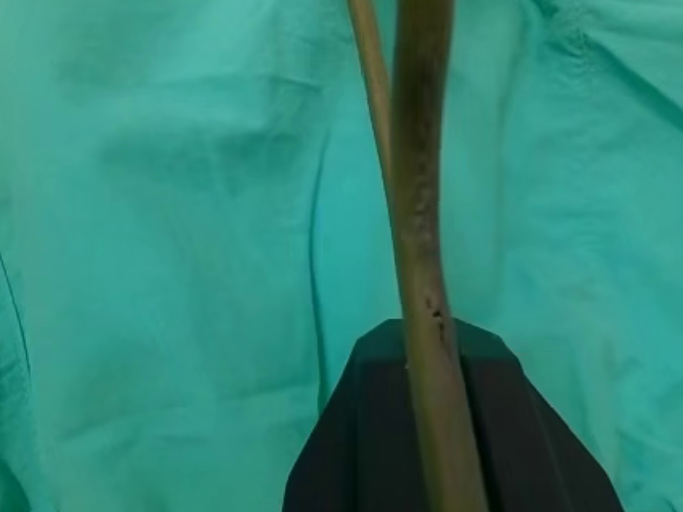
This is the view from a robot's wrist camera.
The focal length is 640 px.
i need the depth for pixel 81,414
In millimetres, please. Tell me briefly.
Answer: Looks like 119 millimeters.
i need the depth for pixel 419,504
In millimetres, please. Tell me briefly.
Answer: Looks like 61 millimeters.
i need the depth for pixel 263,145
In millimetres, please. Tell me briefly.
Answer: Looks like 130 millimeters.
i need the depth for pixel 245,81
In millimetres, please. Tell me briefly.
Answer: Looks like 131 millimeters.
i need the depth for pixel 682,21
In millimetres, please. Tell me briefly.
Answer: Looks like 144 millimeters.
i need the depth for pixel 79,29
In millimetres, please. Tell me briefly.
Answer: Looks like 135 millimeters.
